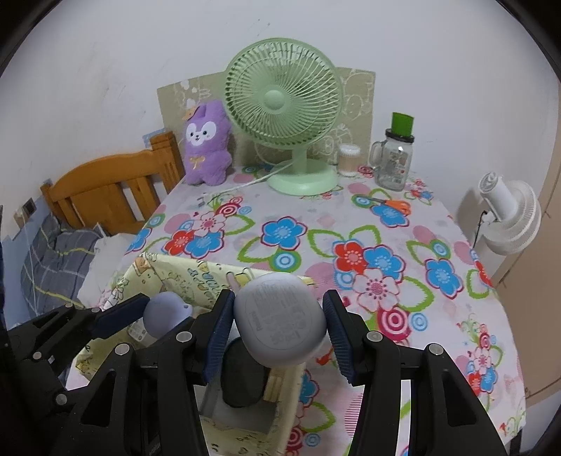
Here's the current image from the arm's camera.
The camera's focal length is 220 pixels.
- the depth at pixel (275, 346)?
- 3.6 inches
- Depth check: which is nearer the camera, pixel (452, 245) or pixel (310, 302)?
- pixel (310, 302)
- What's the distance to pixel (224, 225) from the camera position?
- 15.9 inches
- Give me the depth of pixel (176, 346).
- 2.7 inches
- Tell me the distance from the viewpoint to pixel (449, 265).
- 11.3 inches
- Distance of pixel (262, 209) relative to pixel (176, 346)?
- 14.7 inches
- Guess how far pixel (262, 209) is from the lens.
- 16.9 inches
